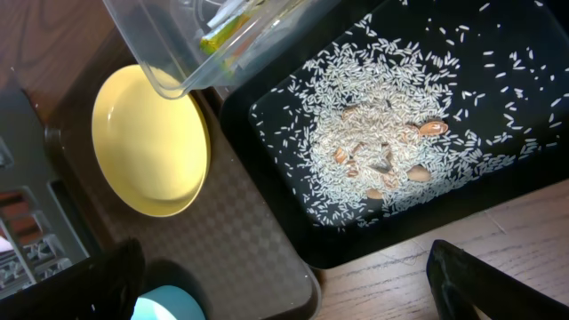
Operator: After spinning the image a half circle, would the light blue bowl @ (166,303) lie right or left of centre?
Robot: Right.
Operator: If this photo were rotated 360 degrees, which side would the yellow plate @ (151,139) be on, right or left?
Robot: Left.
